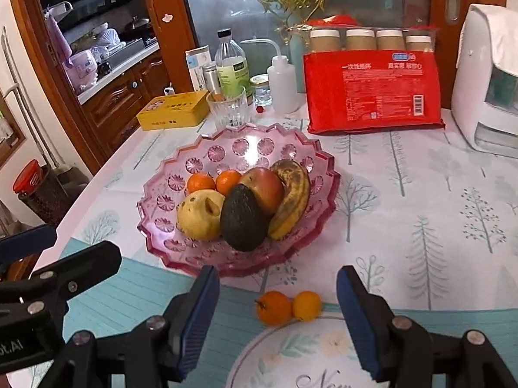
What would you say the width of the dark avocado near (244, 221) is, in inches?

I'd put it at 2.2 in.

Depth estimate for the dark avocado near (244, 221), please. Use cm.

Depth: 30.8 cm.

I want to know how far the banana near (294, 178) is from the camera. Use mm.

Around 348 mm.

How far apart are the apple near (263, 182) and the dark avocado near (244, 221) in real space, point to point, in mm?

Best guess: 68 mm.

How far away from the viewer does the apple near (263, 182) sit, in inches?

Around 13.8 in.

